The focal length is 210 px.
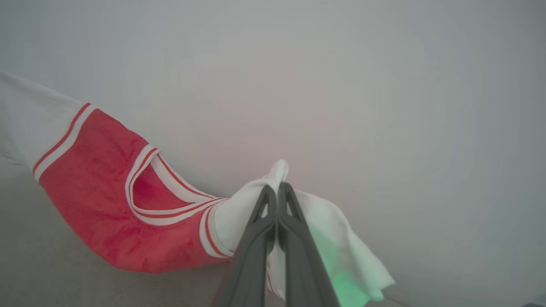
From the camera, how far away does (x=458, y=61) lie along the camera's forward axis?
0.727 feet

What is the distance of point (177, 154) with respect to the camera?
1.420 feet

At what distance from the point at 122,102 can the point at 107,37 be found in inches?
4.65

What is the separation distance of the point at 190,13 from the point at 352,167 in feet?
1.05

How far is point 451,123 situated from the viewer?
251 mm

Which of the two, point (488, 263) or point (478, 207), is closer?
point (478, 207)

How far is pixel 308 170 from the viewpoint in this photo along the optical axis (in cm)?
34.7

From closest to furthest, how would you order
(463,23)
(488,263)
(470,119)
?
(463,23)
(470,119)
(488,263)

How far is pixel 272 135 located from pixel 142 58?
0.846ft

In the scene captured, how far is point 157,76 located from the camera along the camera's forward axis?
361mm

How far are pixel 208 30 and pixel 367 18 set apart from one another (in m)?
0.21

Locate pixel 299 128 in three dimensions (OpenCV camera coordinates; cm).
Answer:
(4.1, -3.4, 31.8)

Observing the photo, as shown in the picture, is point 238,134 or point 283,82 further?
point 238,134

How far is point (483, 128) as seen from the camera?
0.791 feet

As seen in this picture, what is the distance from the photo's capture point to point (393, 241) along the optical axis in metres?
0.36

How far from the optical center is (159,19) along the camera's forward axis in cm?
31.1

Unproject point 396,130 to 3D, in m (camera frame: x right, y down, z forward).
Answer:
(0.162, -0.028, 0.275)

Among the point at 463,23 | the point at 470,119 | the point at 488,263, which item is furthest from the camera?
the point at 488,263

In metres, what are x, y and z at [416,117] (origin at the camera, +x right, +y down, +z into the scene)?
(0.179, -0.042, 0.260)

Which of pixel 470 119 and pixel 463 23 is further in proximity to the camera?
pixel 470 119

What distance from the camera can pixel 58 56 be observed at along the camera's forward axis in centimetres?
42.4

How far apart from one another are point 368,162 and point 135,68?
419 millimetres

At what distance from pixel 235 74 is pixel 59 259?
36.8cm
